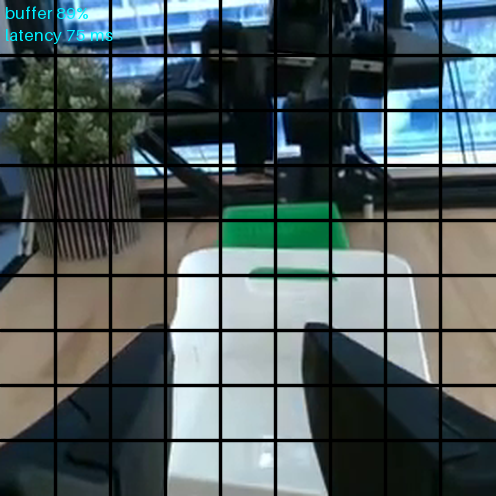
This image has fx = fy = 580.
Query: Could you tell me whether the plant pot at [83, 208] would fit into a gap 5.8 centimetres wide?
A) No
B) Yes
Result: A
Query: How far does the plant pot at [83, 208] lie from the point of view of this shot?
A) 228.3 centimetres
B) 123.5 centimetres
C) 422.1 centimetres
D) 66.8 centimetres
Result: D
